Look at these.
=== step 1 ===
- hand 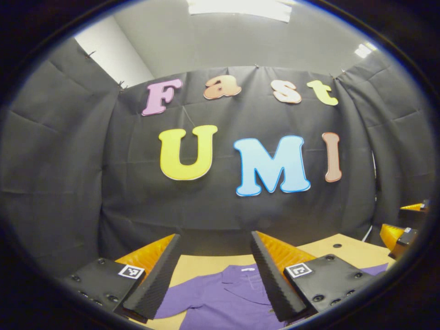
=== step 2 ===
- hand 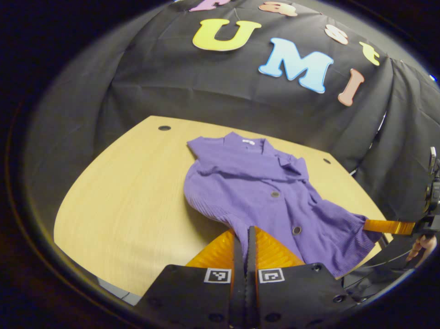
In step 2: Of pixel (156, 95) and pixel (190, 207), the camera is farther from pixel (156, 95).
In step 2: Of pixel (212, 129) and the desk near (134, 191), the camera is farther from pixel (212, 129).
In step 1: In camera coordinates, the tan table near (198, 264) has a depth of 22.2 inches.
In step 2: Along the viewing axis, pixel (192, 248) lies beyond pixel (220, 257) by 5.4 inches.
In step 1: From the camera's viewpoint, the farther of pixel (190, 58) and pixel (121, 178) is pixel (190, 58).
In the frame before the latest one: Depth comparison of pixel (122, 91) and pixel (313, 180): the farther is pixel (122, 91).
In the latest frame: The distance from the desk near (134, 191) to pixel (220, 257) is 12.1 inches.
